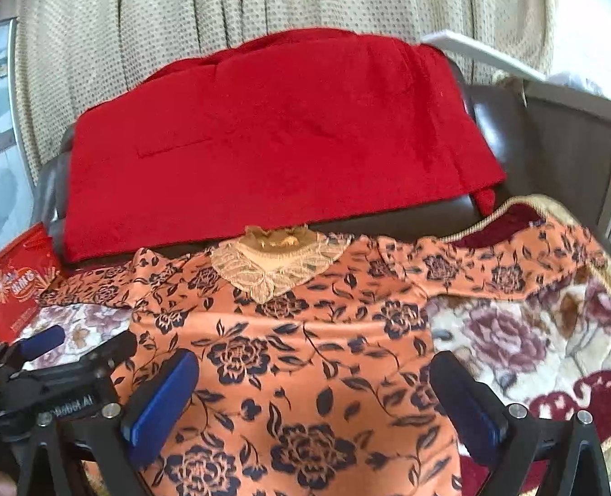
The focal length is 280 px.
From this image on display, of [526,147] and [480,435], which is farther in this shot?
[526,147]

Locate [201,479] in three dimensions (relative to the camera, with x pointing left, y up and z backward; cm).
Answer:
(10.6, -22.5, -19.0)

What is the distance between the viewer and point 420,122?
557 millimetres

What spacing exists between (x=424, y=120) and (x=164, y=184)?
644 millimetres

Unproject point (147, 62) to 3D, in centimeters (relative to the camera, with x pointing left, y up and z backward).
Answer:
(59.5, 71.1, -75.1)

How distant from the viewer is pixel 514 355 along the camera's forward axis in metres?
0.275

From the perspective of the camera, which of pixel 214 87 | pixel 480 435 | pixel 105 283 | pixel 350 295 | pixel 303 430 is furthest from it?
pixel 214 87

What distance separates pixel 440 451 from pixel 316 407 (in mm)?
142

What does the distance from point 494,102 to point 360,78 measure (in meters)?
0.428

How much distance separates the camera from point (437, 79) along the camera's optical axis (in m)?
0.528

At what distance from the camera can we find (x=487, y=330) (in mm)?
320

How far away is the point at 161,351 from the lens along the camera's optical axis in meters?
0.341

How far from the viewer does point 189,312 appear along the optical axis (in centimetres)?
37.1

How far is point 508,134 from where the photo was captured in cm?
58.2

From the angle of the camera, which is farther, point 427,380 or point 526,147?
point 526,147

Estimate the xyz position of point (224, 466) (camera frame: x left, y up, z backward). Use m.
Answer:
(0.083, -0.213, -0.204)

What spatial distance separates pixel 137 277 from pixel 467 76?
118.3cm

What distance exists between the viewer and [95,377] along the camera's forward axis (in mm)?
104

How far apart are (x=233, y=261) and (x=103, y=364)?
1.245 feet

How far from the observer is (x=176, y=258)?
603 mm

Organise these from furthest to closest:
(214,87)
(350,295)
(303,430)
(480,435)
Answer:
1. (214,87)
2. (350,295)
3. (303,430)
4. (480,435)

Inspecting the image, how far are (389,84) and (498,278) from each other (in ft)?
1.621

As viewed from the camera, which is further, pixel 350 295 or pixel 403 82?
pixel 403 82
